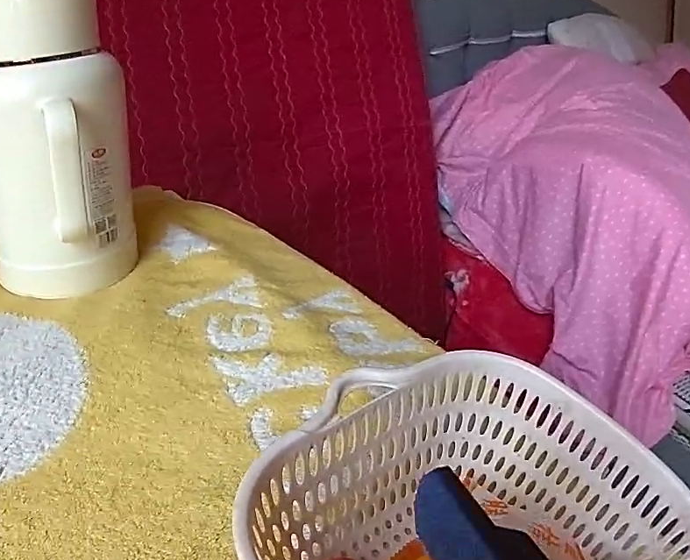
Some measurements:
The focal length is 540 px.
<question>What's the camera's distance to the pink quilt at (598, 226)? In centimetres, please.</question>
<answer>99.5 centimetres</answer>
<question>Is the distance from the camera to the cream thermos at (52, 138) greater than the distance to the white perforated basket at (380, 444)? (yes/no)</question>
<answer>Yes</answer>
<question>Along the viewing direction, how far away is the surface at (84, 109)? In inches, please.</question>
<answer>12.8 inches</answer>
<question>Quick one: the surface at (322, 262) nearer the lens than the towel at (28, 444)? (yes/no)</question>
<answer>No</answer>
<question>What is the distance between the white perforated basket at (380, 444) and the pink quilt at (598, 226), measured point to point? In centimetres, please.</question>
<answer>93.3 centimetres</answer>
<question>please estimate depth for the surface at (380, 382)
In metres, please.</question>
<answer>0.226 metres</answer>
